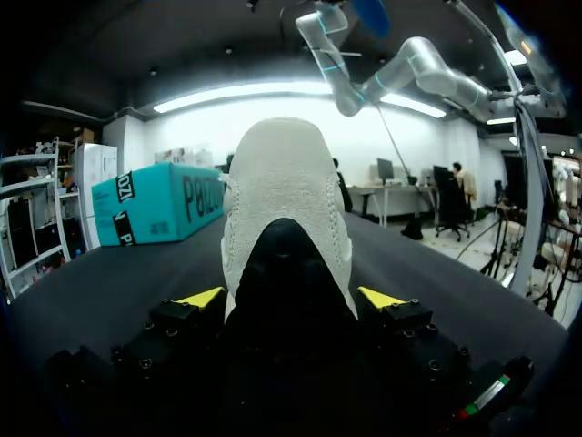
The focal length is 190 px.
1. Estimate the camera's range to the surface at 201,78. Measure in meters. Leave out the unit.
2.292
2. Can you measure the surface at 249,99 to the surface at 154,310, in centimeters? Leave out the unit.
373.8
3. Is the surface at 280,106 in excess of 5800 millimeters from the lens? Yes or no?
No
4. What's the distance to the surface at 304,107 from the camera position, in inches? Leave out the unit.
120.2
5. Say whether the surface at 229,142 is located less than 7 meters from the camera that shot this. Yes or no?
Yes
